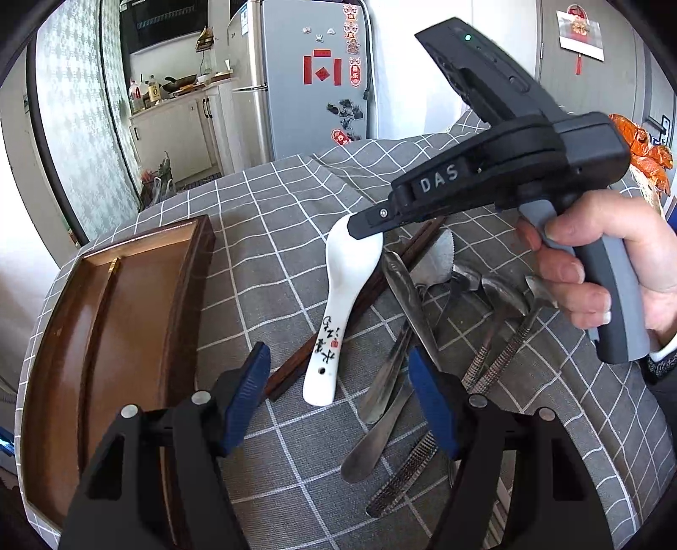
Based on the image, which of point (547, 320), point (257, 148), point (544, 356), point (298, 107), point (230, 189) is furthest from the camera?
point (257, 148)

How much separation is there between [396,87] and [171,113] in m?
1.580

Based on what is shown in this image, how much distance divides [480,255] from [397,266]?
0.290 feet

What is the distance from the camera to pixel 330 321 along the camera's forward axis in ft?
0.469

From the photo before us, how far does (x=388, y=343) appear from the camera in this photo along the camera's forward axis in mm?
146

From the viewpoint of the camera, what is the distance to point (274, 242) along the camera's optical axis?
0.709ft

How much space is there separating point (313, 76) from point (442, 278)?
767 millimetres

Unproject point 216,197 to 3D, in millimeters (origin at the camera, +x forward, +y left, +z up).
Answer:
(281, 145, 100)

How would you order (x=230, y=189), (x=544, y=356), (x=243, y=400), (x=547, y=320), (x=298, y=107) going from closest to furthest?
(x=243, y=400) → (x=544, y=356) → (x=547, y=320) → (x=230, y=189) → (x=298, y=107)

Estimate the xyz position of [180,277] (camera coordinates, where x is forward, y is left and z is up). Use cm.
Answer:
(15.3, 10.4, 0.2)

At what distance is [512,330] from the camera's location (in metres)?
0.139

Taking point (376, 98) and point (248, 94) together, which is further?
point (376, 98)

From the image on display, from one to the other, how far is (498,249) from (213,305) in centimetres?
24.1

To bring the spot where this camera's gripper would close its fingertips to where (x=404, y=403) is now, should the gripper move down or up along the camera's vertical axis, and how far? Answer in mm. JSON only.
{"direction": "down", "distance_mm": 29}

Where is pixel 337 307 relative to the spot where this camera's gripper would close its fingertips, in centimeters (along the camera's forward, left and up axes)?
(2.0, -0.1, 1.9)

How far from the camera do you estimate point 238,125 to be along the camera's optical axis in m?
0.859

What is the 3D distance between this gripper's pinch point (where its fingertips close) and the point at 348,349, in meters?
0.017

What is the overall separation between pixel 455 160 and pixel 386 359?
0.351 feet

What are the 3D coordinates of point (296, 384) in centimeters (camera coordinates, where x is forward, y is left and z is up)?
(13.0, 2.1, -5.6)

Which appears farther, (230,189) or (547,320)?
(230,189)

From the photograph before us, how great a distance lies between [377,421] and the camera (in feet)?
0.377

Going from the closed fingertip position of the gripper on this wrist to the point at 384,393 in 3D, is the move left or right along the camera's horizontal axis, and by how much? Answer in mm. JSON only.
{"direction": "right", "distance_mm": 26}

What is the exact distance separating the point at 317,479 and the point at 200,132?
6.779 feet

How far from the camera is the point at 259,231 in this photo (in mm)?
229

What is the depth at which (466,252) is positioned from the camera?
200mm

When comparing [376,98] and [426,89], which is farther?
[376,98]

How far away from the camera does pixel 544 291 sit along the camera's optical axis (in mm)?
156
